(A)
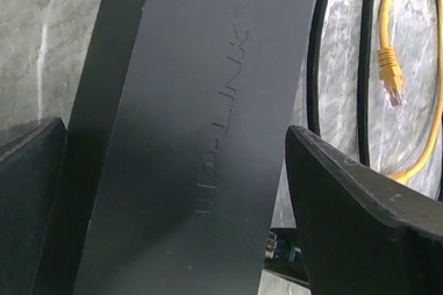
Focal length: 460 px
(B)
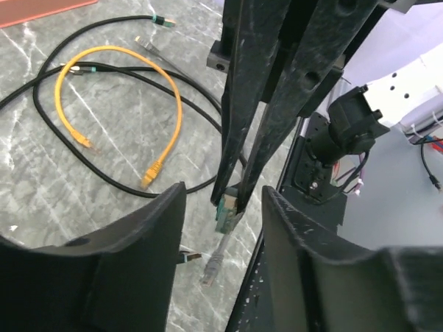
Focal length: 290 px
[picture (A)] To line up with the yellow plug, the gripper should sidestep right.
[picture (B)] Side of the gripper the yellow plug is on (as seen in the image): left
